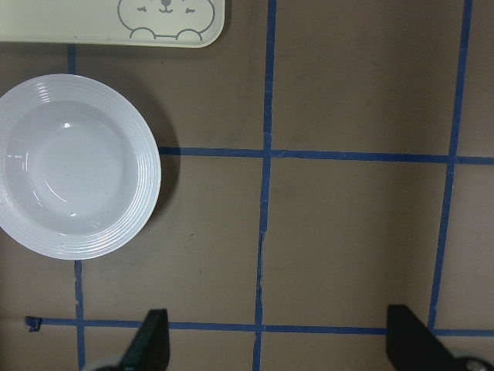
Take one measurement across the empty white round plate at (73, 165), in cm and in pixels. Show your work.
True span ≈ 22.1 cm
Edge pixels: (80, 76), (80, 259)
Span in pixels = 259 − 76 = 183 px
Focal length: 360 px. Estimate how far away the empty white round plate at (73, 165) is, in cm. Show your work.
Distance from the camera = focal length × true span ÷ span in pixels = 360 × 22.1 ÷ 183 = 43.5 cm
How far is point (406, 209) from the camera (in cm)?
46.7
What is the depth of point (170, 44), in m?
0.431
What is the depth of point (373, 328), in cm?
49.1
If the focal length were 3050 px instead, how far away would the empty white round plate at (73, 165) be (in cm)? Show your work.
Distance from the camera = focal length × true span ÷ span in pixels = 3050 × 22.1 ÷ 183 = 368.3 cm
